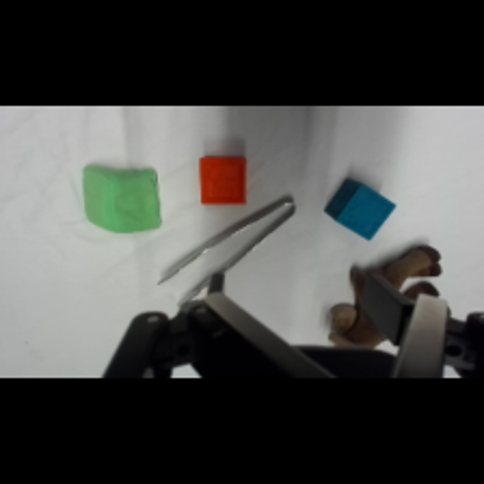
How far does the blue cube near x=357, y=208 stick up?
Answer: Its top is 4.8 cm up.
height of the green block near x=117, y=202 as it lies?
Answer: It stands 4.5 cm high.
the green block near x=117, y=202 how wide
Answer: About 9.4 cm.
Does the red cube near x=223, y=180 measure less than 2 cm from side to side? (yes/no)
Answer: no
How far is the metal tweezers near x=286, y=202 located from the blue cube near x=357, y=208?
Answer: About 9.5 cm apart.
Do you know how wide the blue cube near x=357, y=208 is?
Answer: Looks like 6.9 cm.
